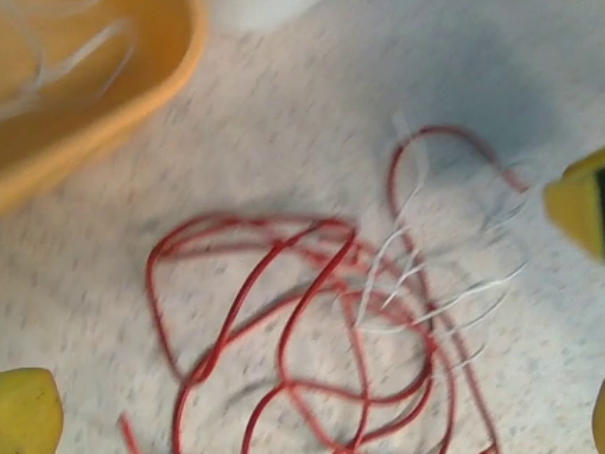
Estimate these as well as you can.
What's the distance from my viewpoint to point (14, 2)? 254 millimetres
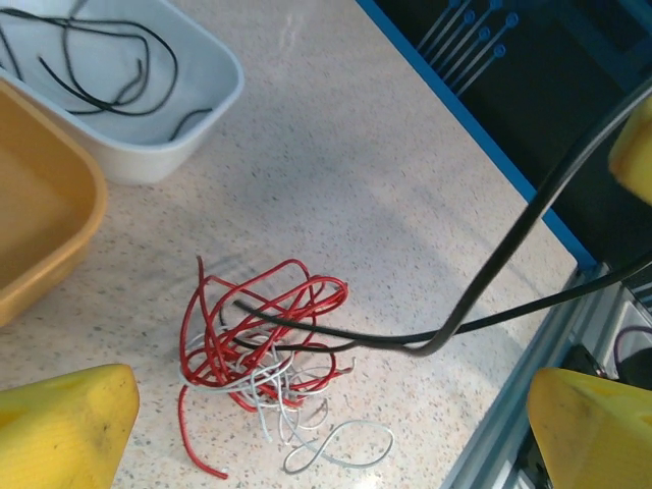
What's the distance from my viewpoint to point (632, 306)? 606 millimetres
